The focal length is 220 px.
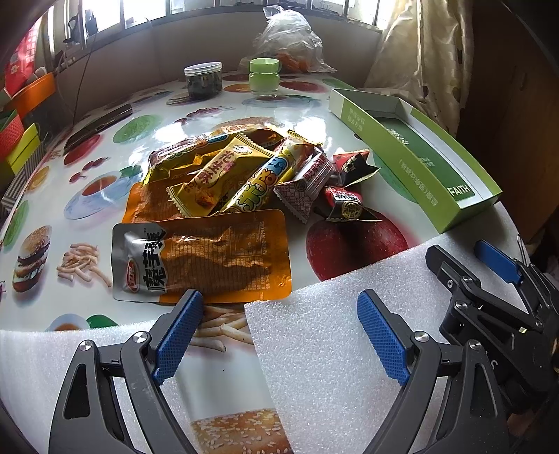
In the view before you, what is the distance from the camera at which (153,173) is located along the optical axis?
148mm

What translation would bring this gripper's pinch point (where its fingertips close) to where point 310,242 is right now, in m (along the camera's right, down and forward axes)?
(0.022, -0.029, 0.014)

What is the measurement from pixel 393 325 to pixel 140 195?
0.199 metres

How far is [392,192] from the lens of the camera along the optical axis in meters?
0.181

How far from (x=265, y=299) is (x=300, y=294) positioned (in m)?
0.021

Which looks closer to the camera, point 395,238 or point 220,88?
point 395,238

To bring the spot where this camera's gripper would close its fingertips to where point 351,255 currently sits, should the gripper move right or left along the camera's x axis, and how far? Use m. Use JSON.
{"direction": "right", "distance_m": 0.050}

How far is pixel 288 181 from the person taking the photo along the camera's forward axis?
15.2cm

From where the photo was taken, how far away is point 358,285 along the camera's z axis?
4.79 inches

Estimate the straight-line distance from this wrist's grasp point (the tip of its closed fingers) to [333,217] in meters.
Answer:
0.059

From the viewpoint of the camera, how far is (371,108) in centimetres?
29.0

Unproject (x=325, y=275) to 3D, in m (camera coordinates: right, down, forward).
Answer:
(0.030, 0.026, 0.131)

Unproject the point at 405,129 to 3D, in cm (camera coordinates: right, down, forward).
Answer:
(20.4, -16.8, 27.0)

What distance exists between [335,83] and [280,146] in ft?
1.288

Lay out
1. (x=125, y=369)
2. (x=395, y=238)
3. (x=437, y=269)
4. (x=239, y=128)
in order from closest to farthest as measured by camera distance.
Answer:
1. (x=125, y=369)
2. (x=437, y=269)
3. (x=395, y=238)
4. (x=239, y=128)

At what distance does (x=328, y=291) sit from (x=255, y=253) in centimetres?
4.8

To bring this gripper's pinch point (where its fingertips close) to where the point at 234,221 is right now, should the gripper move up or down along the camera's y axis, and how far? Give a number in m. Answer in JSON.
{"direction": "up", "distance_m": 0.043}

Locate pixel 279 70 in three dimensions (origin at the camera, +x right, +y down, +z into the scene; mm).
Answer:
(5, -416, 429)

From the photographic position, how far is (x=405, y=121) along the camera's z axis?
29.0cm

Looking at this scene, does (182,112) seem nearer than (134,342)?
No

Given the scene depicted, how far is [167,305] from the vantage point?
0.372 ft

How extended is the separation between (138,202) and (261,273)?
0.123 meters

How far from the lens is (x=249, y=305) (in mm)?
113

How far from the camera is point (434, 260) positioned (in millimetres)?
123

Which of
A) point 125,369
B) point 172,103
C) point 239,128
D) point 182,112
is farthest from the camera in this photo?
point 172,103

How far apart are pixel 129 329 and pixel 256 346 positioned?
79 millimetres

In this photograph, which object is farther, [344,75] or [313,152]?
[344,75]
